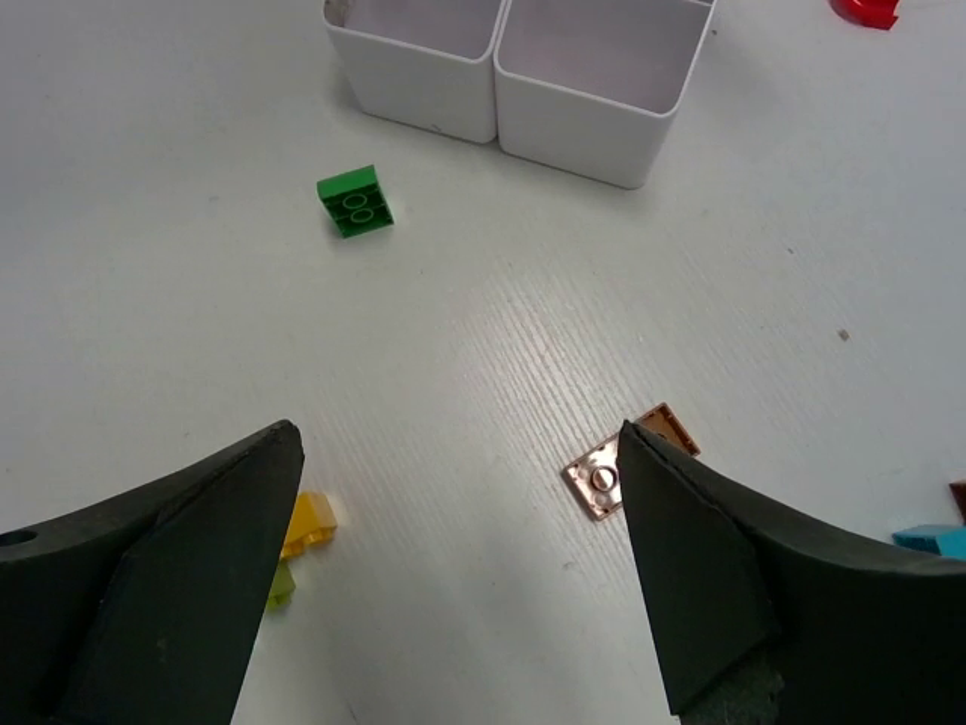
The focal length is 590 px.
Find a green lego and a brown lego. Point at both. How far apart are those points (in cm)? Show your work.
Green lego: pixel (353, 200), depth: about 32.3 cm
Brown lego: pixel (592, 476), depth: about 30.3 cm
Gap in the image plane: about 19.4 cm
Depth gap = 32.3 - 30.3 = 2.0 cm
Distance = sqrt(gap in the image plane^2 + depth gap^2) = sqrt(19.4^2 + 2.0^2) = 19.5 cm
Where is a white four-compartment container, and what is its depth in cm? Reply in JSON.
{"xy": [592, 71], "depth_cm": 32.9}
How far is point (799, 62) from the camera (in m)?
0.36
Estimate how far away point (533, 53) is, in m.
0.32
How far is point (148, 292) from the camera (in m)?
0.35
